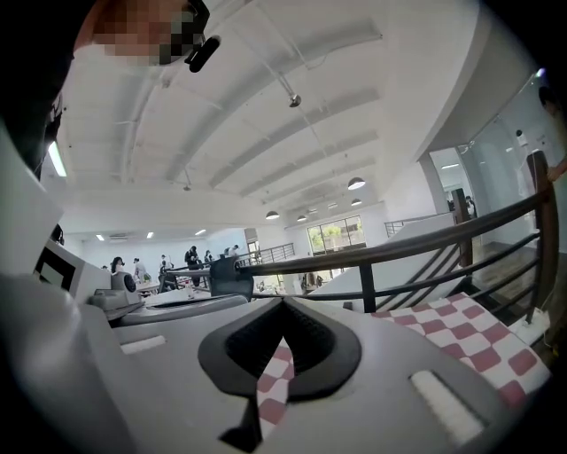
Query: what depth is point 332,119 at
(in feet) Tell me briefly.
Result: 8.1 ft or so.
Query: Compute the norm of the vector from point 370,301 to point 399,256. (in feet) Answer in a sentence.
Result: My estimate is 0.8 ft.
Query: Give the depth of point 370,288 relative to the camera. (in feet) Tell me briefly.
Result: Close to 1.8 ft.
